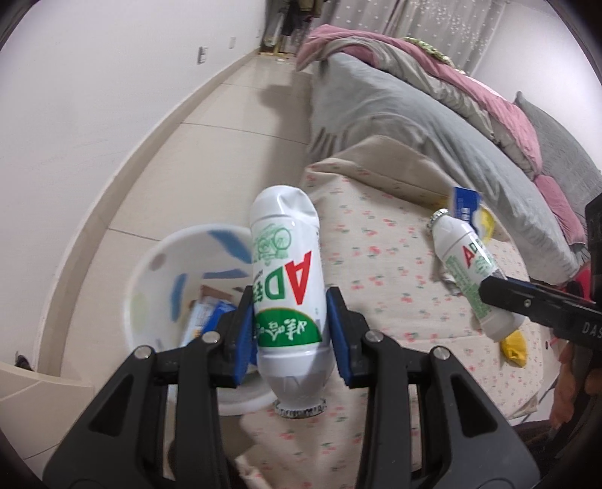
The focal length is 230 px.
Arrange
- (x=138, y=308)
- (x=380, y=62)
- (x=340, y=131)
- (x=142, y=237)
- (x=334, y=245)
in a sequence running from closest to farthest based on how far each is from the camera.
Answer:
(x=138, y=308), (x=334, y=245), (x=340, y=131), (x=142, y=237), (x=380, y=62)

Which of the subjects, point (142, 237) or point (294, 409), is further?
point (142, 237)

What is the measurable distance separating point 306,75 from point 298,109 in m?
0.884

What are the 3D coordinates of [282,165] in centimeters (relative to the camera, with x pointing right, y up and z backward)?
(-3.2, 25.4, -80.4)

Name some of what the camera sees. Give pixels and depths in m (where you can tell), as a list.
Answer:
- white wall [94,93]
- white trash bin [157,270]: 0.211 m
- dented white AD bottle [287,263]: 0.100 m

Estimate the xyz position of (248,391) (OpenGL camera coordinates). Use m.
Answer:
(-0.044, -0.157, -0.194)

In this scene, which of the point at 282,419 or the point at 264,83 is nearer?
the point at 282,419

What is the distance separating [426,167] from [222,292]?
33.8cm

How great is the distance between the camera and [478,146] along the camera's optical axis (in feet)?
1.559

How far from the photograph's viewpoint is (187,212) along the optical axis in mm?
597

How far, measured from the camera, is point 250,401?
149 mm

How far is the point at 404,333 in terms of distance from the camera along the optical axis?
209mm

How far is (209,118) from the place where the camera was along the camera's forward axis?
35.15 inches

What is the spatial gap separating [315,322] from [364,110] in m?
0.361

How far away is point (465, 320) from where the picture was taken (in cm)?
23.7

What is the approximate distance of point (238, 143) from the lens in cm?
82.3

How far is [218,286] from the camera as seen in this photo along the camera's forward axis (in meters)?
0.323

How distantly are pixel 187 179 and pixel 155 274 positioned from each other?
54.2 cm
